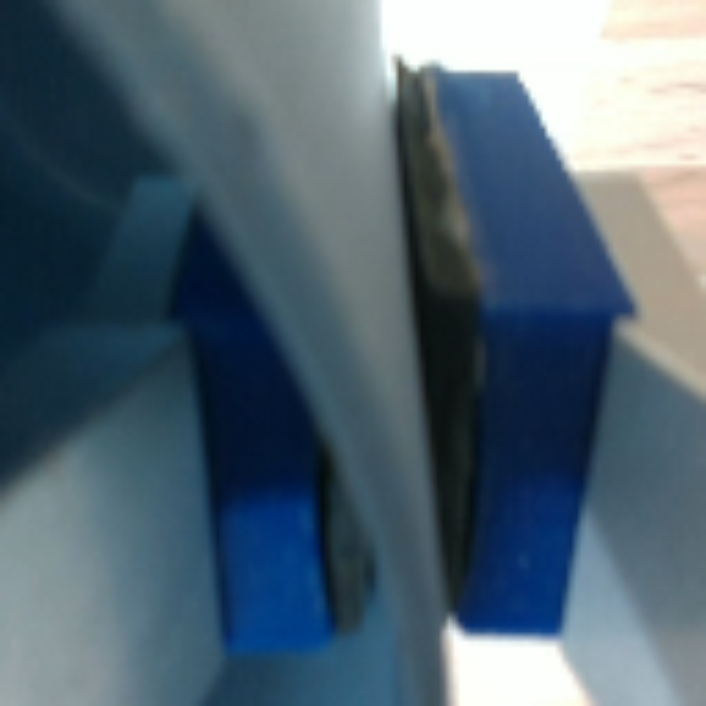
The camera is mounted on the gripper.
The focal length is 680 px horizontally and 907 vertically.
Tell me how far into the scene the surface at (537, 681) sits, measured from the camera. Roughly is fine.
393 millimetres
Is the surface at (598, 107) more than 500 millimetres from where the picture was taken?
no
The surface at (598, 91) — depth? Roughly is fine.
386 millimetres
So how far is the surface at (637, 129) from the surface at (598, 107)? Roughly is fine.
23 millimetres
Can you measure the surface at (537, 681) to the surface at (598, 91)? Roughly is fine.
253 millimetres
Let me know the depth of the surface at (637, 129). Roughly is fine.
389 millimetres
